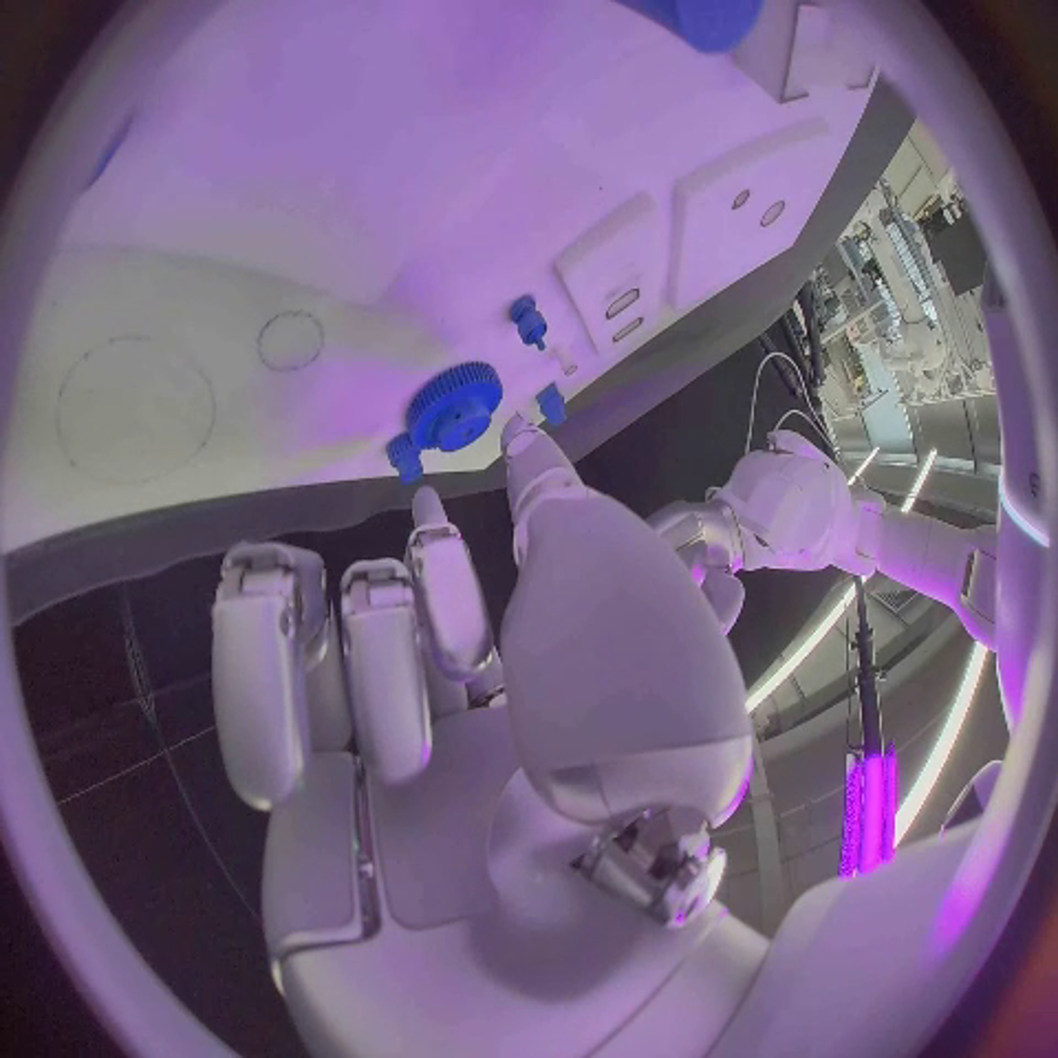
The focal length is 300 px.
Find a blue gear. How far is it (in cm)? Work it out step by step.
Pixel: (452, 408)
Edges: (417, 445), (493, 369)
Apparent size = sqrt((493 - 417)^2 + (445 - 369)^2) = 107 px
Actual size: about 5.7 cm
Depth = focal length * actual size / apparent size = 300 * 5.7 / 107 = 16.0 cm
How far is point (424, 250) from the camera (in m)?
0.078
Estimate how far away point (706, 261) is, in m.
0.140
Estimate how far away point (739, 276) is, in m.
0.183
